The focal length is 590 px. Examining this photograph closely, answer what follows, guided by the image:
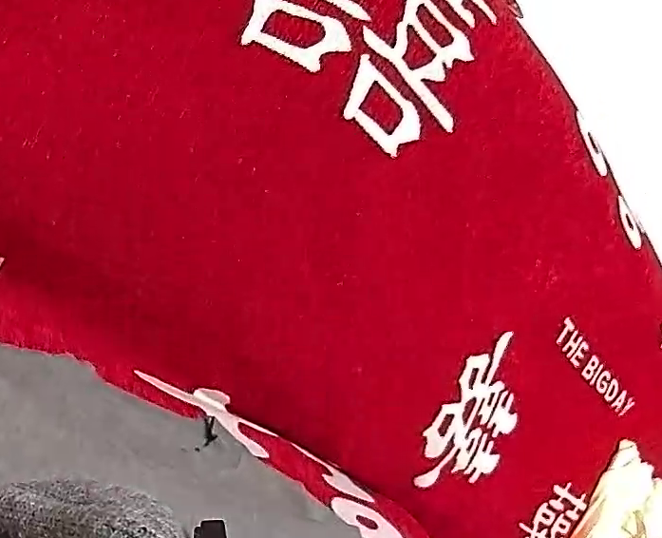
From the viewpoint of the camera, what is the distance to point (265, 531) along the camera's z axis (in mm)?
408

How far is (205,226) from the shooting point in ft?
1.52

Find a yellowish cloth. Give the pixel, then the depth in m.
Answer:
(621, 518), 0.936 m

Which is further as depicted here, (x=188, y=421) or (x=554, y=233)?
(x=554, y=233)

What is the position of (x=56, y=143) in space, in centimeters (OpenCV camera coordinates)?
(-19.4, -10.0, 39.3)

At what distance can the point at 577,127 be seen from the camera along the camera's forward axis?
2.270ft

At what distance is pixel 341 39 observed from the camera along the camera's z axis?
0.50m

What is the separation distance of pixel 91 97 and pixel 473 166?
1.248 ft

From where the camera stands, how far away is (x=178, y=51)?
0.44 meters

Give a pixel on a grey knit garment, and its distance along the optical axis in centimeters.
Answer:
(23, 442), 29.2 centimeters

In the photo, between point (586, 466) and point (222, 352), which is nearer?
point (222, 352)

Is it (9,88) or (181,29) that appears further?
(181,29)

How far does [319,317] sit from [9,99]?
322 mm

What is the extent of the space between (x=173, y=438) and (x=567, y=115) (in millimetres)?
586

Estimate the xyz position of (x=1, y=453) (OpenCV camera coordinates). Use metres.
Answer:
(-0.178, 0.098, 0.271)

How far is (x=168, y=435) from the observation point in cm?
42.4

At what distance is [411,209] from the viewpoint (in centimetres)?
57.2

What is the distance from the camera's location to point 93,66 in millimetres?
406

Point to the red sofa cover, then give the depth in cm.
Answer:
(80,119), 40.2 cm

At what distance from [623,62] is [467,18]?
15.47 inches
